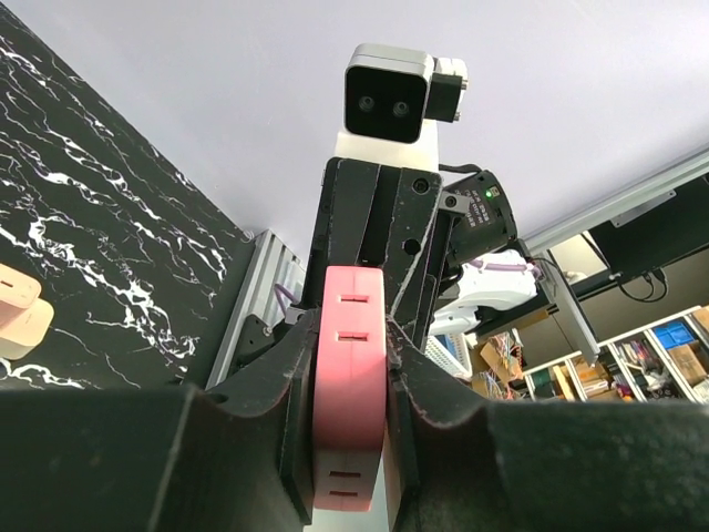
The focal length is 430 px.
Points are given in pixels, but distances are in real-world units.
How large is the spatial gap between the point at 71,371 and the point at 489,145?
63.8 cm

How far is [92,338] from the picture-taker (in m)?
0.423

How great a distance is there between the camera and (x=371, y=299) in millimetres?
118

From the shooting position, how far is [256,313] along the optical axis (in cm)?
65.3

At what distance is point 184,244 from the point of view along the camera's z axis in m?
0.596

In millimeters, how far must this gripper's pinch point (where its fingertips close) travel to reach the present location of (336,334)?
40

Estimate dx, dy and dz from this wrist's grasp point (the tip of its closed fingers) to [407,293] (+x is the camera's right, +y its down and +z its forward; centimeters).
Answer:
(2.7, -0.8, 6.1)

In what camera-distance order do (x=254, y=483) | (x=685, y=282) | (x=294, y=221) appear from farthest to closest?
(x=685, y=282) → (x=294, y=221) → (x=254, y=483)

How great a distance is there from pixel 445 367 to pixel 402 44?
0.741 metres

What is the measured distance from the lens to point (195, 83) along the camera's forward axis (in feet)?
2.085

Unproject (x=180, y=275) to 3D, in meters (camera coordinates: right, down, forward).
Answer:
(-0.230, 0.007, 0.562)

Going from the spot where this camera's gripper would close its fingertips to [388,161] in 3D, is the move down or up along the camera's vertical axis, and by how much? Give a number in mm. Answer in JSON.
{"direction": "up", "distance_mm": 78}

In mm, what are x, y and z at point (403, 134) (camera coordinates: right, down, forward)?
(26, -73, 233)

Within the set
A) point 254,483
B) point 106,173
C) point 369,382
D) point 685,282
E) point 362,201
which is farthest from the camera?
point 685,282

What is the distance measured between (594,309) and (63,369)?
4.510 metres

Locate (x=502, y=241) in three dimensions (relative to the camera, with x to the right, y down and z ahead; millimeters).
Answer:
(103, -20, 304)

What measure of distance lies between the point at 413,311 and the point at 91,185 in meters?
0.469

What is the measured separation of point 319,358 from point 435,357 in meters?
0.969

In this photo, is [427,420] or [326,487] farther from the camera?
[326,487]

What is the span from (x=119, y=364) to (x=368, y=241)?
34.3 centimetres

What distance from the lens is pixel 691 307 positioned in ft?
11.892

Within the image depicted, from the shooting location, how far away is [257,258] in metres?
0.728

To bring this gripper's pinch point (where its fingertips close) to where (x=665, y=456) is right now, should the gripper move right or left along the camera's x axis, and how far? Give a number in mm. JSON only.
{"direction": "right", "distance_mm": 25}

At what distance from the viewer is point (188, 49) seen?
1.990 ft

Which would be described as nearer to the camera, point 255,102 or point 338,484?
point 338,484

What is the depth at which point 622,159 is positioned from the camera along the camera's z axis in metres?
0.716

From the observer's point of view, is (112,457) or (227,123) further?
(227,123)
